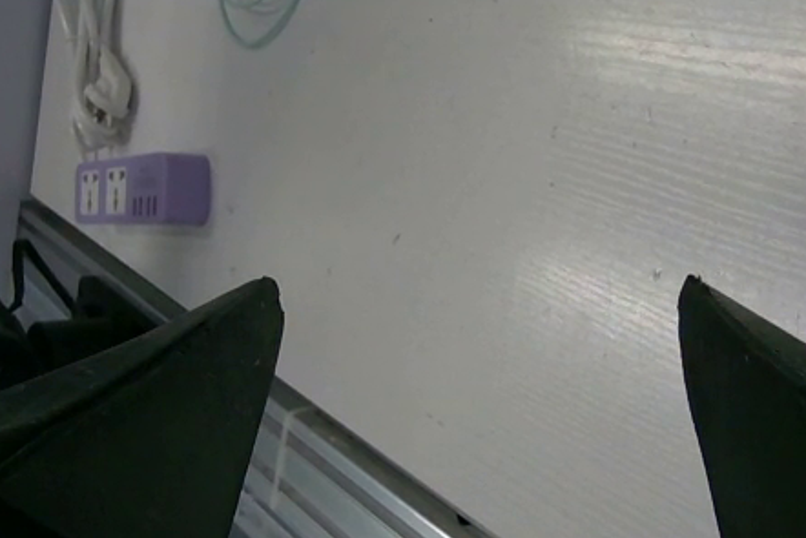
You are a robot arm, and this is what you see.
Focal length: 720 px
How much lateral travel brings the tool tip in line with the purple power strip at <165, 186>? left by 218 mm
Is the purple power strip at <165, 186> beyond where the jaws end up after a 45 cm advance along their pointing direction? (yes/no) no
